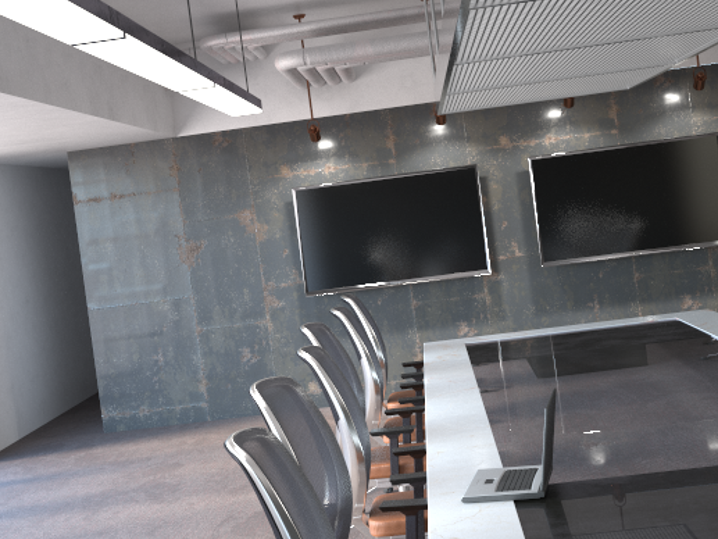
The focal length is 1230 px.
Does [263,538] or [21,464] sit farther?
[21,464]

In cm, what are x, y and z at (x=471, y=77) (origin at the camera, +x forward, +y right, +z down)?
(640, 58, -100)

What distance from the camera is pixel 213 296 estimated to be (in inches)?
429

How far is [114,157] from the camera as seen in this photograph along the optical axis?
35.7 ft

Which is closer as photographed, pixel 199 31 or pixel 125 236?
pixel 199 31

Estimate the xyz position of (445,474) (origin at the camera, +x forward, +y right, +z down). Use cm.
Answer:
(436, 30, 72)

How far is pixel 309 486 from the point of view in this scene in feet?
11.4

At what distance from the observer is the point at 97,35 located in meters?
4.36

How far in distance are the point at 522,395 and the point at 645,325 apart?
7.43 feet

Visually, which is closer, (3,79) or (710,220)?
(3,79)

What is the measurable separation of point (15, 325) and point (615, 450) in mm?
8253

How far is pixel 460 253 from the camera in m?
10.6

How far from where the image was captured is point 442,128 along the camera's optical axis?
35.2ft

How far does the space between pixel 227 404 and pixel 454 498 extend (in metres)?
7.11

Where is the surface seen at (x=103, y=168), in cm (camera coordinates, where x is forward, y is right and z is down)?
(1088, -228, -90)

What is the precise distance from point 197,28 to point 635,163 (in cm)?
386

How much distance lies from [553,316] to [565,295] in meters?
0.21

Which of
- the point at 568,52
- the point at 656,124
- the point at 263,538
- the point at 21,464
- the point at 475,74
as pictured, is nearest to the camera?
the point at 568,52

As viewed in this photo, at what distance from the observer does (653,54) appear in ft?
21.4

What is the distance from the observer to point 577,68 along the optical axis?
6.74 m

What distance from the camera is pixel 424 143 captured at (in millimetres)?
10734

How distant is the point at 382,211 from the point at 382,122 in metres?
0.78

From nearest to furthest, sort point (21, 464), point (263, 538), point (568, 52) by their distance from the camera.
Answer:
point (568, 52) < point (263, 538) < point (21, 464)
